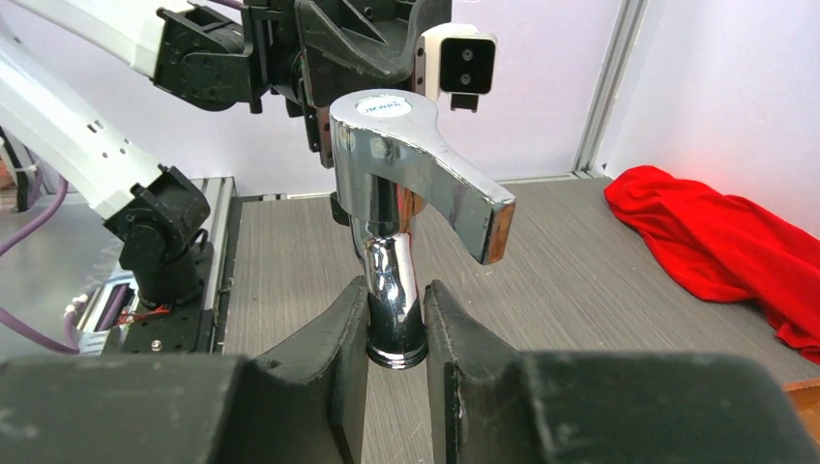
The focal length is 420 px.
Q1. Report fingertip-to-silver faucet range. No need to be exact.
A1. approximately 6 cm

